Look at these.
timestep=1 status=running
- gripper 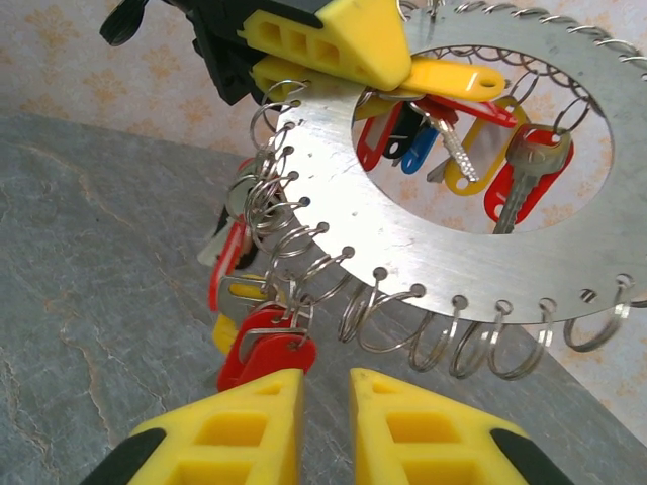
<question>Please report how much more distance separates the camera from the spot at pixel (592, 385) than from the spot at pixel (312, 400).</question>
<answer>22.4 cm.</answer>
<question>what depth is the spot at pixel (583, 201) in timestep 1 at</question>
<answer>58.1 cm.</answer>
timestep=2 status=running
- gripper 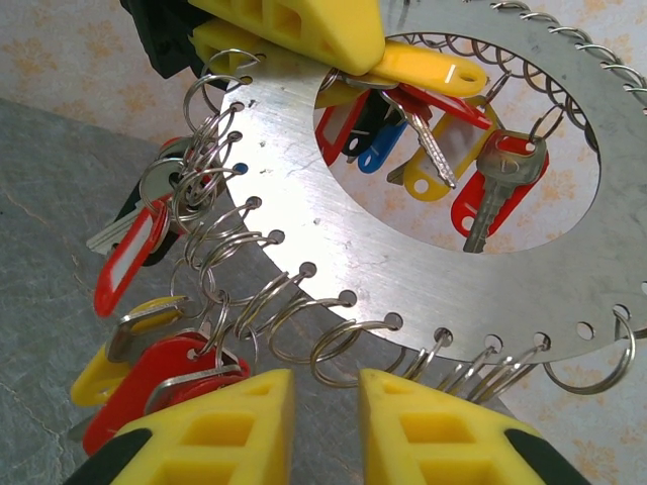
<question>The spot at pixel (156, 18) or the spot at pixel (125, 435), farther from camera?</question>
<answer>The spot at pixel (156, 18).</answer>
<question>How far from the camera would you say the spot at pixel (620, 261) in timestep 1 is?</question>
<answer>10.8 cm.</answer>
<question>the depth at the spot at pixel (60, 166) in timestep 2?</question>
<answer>43.9 cm.</answer>
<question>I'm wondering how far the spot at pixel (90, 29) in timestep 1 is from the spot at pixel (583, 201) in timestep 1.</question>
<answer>75.5 cm.</answer>
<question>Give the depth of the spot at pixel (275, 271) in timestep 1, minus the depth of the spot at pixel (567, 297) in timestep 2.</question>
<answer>3.5 cm.</answer>
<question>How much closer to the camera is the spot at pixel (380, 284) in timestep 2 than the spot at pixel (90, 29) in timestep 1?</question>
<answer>46.1 cm.</answer>
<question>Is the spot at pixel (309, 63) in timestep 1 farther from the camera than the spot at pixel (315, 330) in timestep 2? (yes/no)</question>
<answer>No.</answer>
